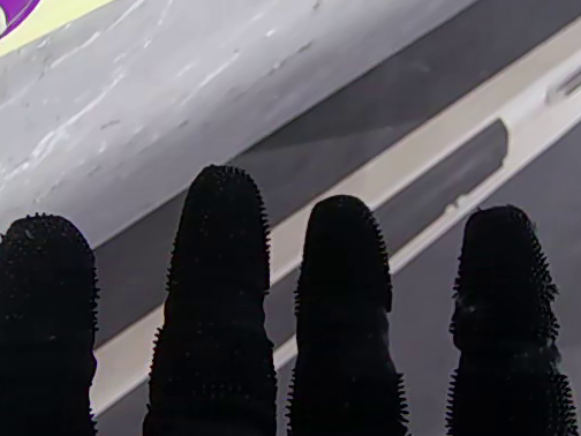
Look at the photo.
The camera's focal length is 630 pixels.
depth reading for the spot at pixel (130, 75) (m) = 0.285
the spot at pixel (310, 177) range from camera (m) = 0.577
depth of the spot at pixel (9, 113) (m) = 0.246
nearest to cam (the spot at pixel (457, 142)|the spot at pixel (244, 87)) = spot at pixel (244, 87)
